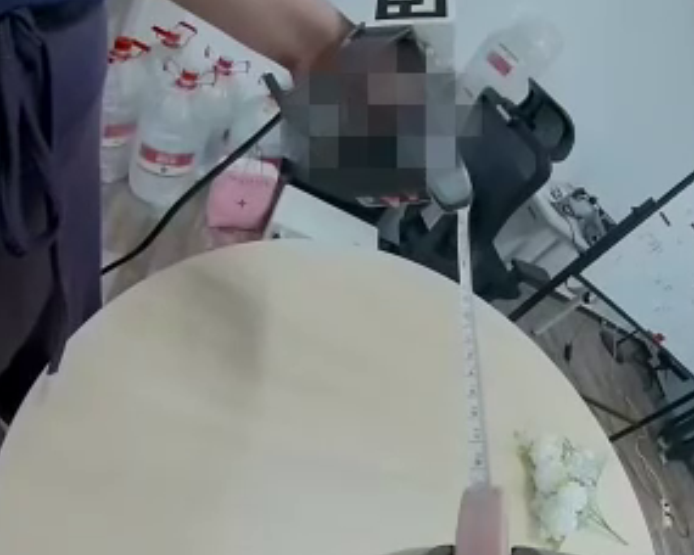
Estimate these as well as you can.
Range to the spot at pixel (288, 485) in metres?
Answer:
0.33
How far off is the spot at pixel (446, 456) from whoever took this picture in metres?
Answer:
0.43
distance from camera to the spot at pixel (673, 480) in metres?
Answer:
1.97
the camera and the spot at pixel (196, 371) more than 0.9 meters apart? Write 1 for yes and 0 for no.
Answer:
0
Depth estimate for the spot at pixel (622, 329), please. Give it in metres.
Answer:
3.26
